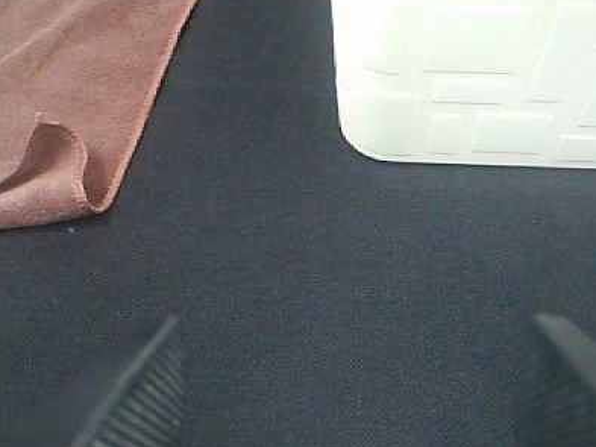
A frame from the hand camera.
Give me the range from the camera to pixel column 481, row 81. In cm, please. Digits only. 37.5
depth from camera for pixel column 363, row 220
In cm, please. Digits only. 43.0
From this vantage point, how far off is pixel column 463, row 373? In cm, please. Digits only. 37.6
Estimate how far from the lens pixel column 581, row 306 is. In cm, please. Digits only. 39.5
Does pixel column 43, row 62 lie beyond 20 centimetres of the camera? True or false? true
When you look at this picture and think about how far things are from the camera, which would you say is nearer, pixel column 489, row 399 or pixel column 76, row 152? pixel column 489, row 399
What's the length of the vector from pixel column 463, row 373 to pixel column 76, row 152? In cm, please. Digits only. 24.4
